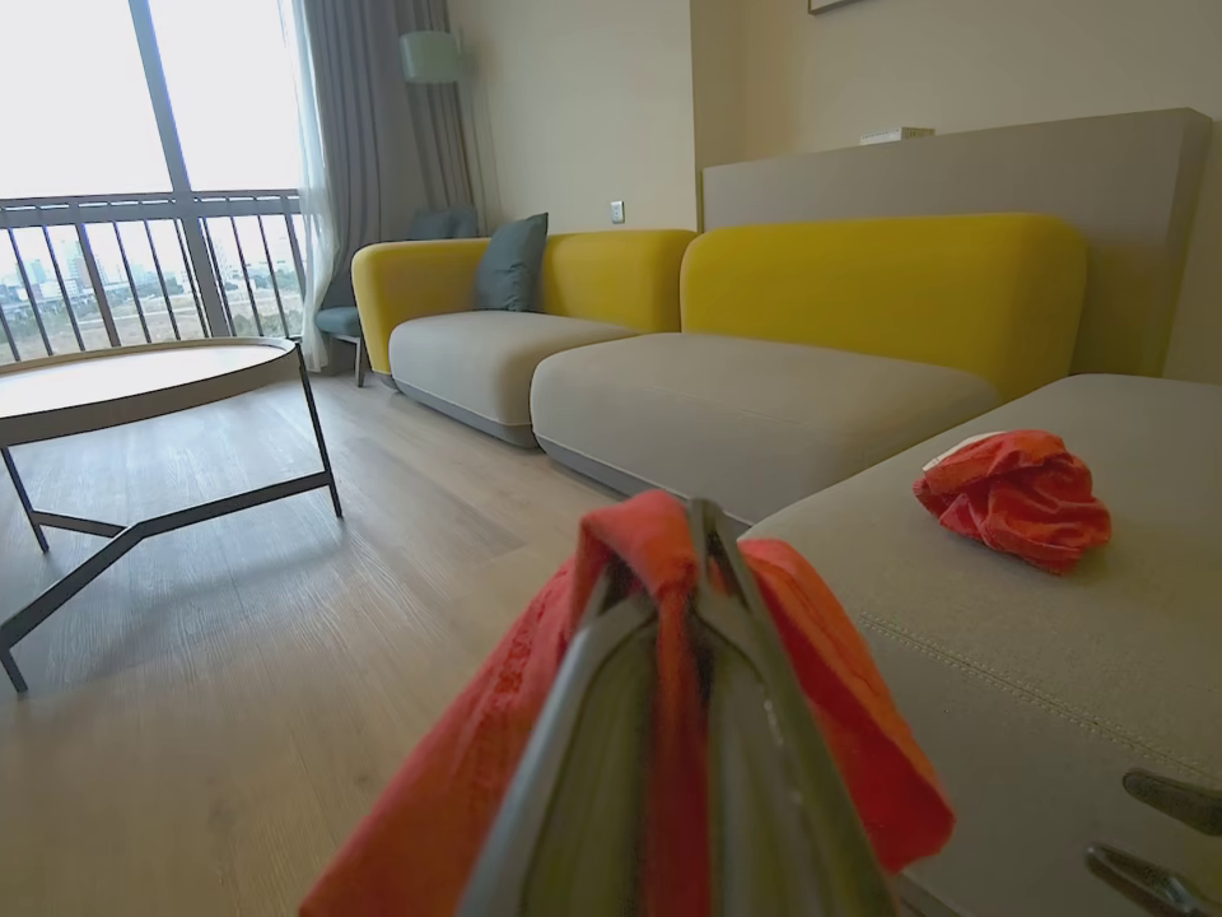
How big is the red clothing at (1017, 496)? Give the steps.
Actual size: about 10.9 cm
Opposite edges: (995, 549), (1045, 432)
Apparent size = sqrt((1045 - 995)^2 + (549 - 432)^2) = 127 px
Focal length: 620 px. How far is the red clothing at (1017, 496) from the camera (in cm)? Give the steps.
Depth = focal length * actual size / apparent size = 620 * 10.9 / 127 = 53.2 cm
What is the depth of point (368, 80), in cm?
309.2
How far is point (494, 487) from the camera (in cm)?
173.2
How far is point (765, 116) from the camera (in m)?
2.388
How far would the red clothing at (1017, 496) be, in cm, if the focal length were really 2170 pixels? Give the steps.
Depth = focal length * actual size / apparent size = 2170 * 10.9 / 127 = 186.2 cm
